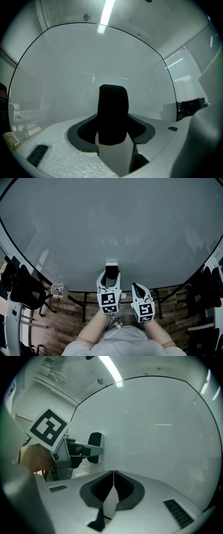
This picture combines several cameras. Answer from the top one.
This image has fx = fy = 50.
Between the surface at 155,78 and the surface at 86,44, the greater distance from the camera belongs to the surface at 155,78.
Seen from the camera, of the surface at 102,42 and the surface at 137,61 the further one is the surface at 137,61.
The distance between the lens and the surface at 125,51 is 19 cm.
